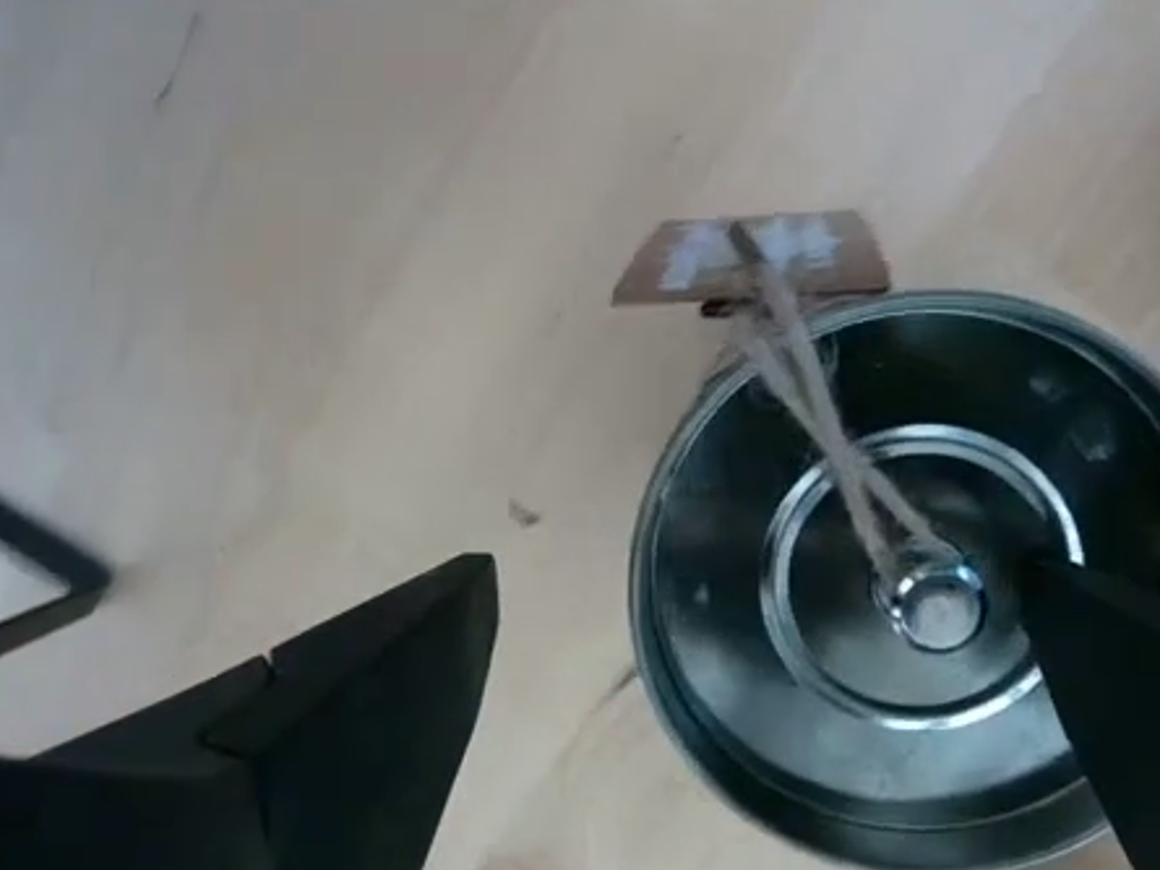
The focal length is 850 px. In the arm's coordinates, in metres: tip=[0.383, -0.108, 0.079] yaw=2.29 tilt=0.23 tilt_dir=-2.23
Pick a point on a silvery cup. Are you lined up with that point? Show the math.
Silvery cup: pixel (937, 582)
Going straight down, the gripper lands at: (757, 566)
Error right in the picture ≈ 0.023 m
Error up in the picture ≈ -0.001 m
Picture right, in the arm's axes = (cos(yaw), sin(yaw)) = (cos(2.29), sin(2.29)) = (-0.659, 0.752)
Picture up, in the arm's axes = (-sin(yaw), cos(yaw)) = (-0.752, -0.659)
Move = error right × picture right + error up × picture up = 0.023 × (-0.659, 0.752) + (-0.001) × (-0.752, -0.659) = (-0.014, 0.018) m
Goal = tip + move = (0.383, -0.108) + (-0.014, 0.018) = (0.369, -0.090) m
Length of the move = √((-0.014)² + 0.018²) = 0.023 m
Lined up (within 0.02 m)? 0.023 ≥ 0.02, so no
